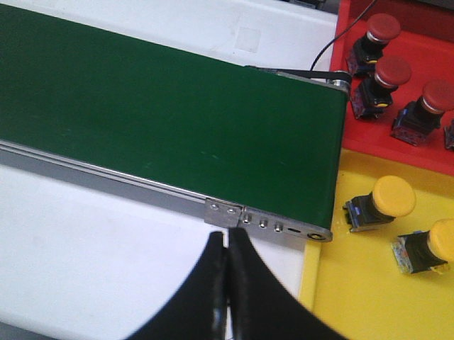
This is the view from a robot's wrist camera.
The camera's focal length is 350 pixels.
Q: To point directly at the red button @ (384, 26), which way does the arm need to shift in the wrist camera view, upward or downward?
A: up
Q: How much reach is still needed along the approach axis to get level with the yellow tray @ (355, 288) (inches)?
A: 7.2 inches
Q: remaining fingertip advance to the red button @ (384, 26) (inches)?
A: 12.9 inches
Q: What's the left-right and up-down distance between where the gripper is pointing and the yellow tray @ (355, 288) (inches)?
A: 4.9 inches right, 6.6 inches down
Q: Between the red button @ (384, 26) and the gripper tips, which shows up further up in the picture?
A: the red button @ (384, 26)
